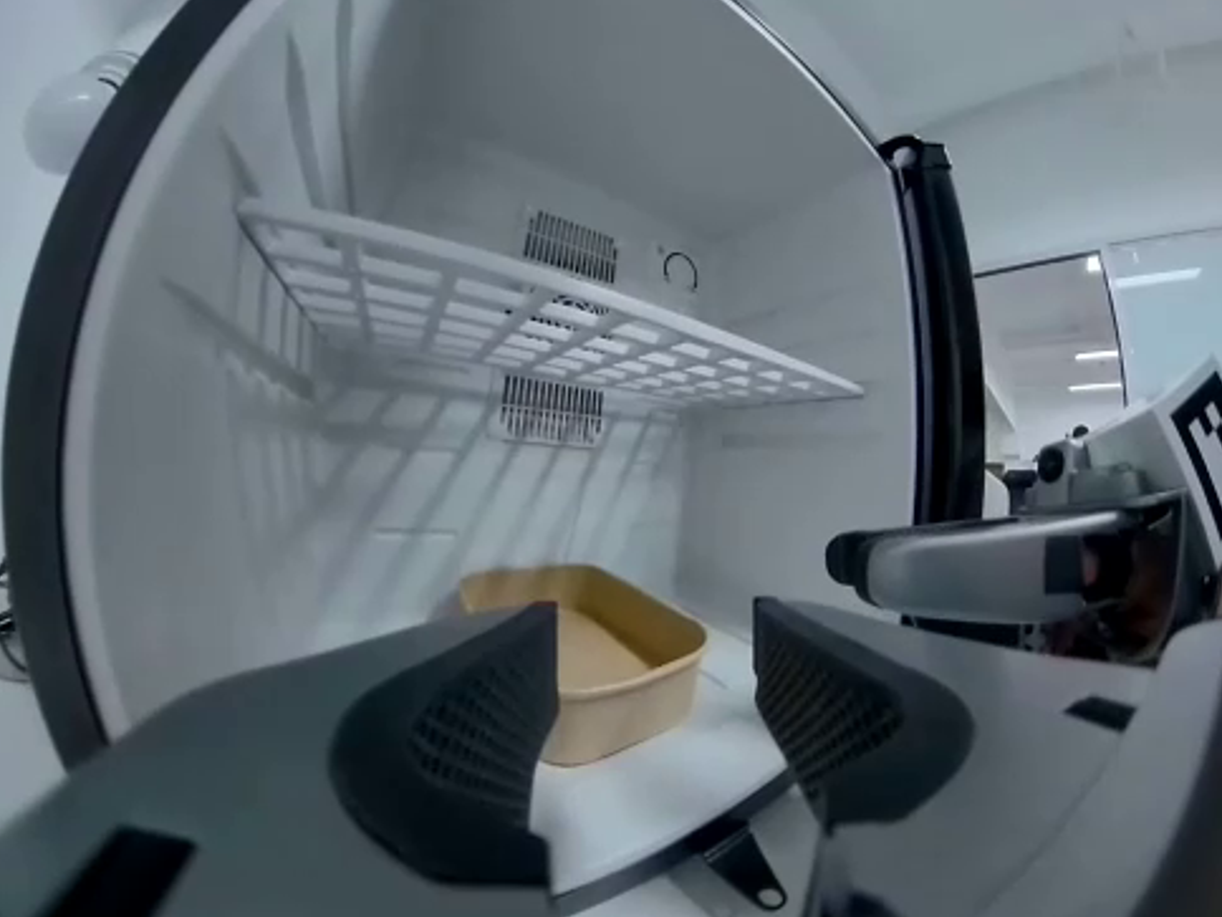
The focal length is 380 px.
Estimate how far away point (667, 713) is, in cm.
17.3
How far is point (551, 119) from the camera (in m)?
0.25
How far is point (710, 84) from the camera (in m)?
0.21
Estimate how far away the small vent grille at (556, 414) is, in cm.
32.8
